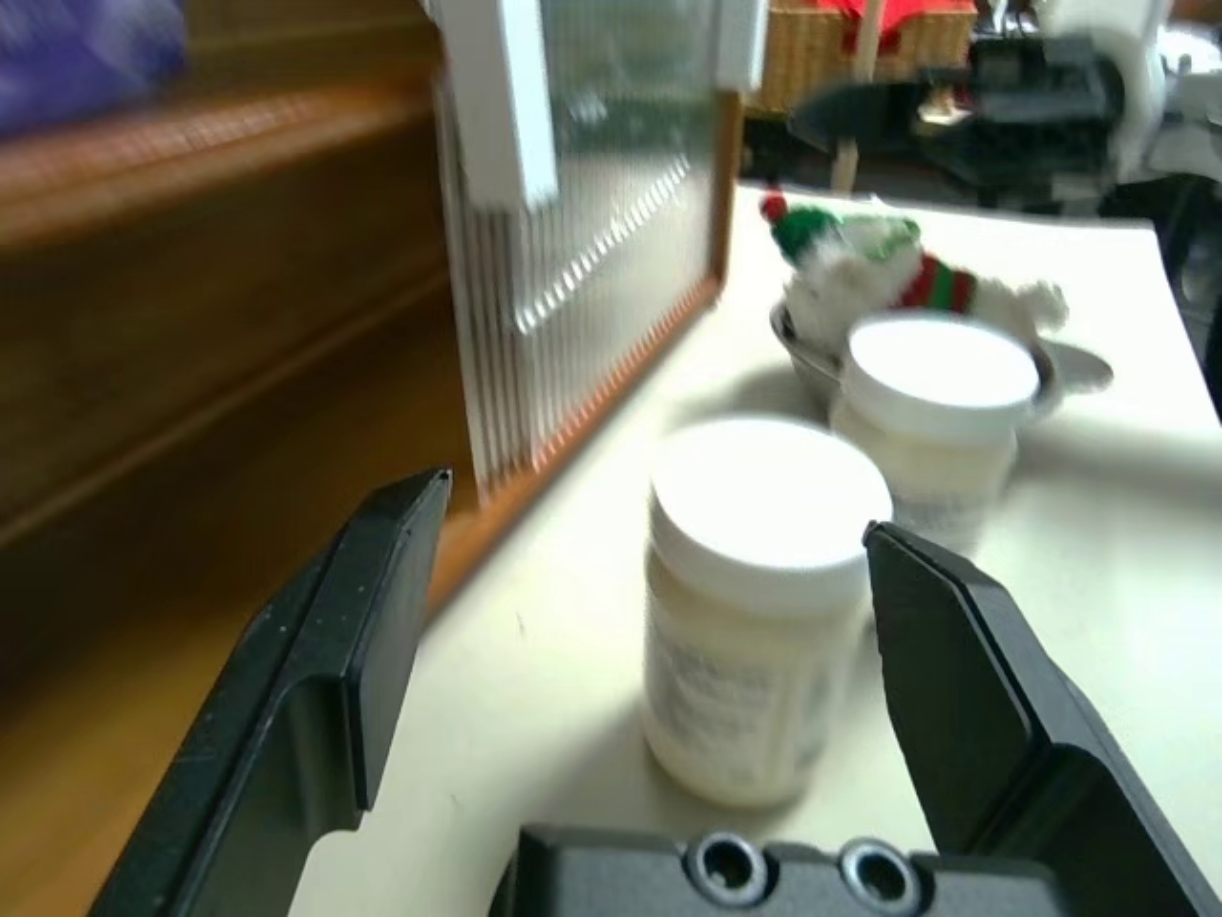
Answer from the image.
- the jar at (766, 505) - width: 5.0 centimetres
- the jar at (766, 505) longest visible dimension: 10.1 centimetres
